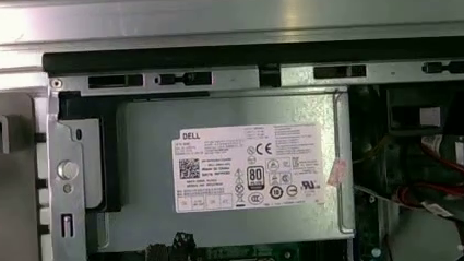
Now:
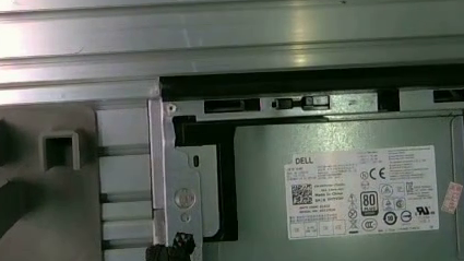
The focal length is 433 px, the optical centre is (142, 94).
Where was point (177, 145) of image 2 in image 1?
[60, 119]
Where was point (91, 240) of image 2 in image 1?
[26, 225]
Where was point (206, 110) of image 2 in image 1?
[91, 86]
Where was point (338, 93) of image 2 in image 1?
[220, 69]
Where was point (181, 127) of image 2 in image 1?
[66, 101]
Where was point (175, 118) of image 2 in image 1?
[60, 93]
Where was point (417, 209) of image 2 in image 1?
[303, 183]
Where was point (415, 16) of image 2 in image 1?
[349, 6]
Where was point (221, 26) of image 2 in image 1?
[156, 15]
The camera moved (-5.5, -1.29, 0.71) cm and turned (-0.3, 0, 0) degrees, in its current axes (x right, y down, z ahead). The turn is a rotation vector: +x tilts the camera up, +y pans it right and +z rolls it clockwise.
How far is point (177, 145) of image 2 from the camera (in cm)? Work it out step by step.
In image 1: (60, 119)
Lens distortion: small
Corrected for the turn = (60, 119) rotated by (0.3, 0, 0) degrees = (60, 117)
Parallax in x = 60 - 177 = -117 px
Pixels from centre = 60 - 142 = -82 px
Depth = (focal length · move right - pixels from centre · move ahead) / parallax = (433 · (-5.5) - (-82) · 0.71) / (-117) = (-2381.5 - (-58.22)) / (-117) = -2323.28 / (-117) = 19.9 cm
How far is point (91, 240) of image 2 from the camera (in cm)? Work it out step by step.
In image 1: (26, 225)
Lens distortion: small
Corrected for the turn = (26, 225) rotated by (0.3, 0, 0) degrees = (26, 223)
Parallax in x = 26 - 91 = -65 px
Pixels from centre = 26 - 142 = -116 px
Depth = (focal length · move right - pixels from centre · move ahead) / parallax = (433 · (-5.5) - (-116) · 0.71) / (-65) = (-2381.5 - (-82.36)) / (-65) = -2299.14 / (-65) = 35.4 cm
